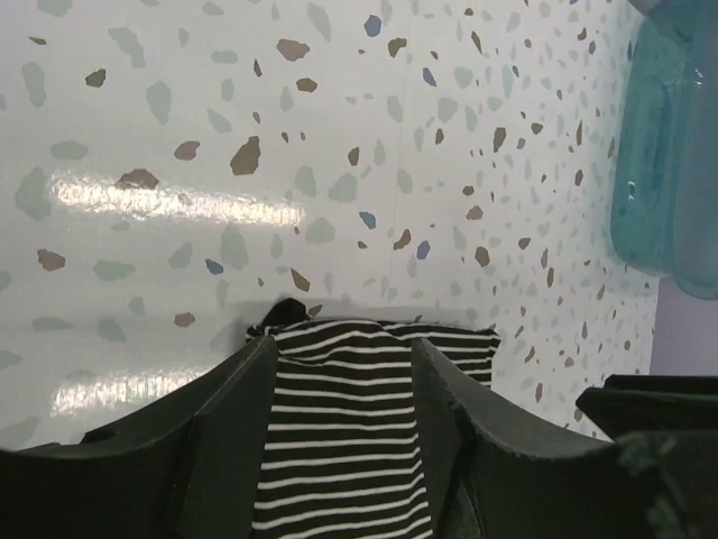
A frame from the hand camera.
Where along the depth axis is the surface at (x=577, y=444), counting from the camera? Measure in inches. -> 2.6 in
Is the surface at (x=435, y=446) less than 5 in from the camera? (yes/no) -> Yes
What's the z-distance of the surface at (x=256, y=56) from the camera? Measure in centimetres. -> 24.1 cm
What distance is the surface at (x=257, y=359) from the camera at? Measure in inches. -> 4.7 in
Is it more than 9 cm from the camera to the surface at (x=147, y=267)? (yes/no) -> Yes
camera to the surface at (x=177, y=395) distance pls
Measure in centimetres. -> 9.2 cm
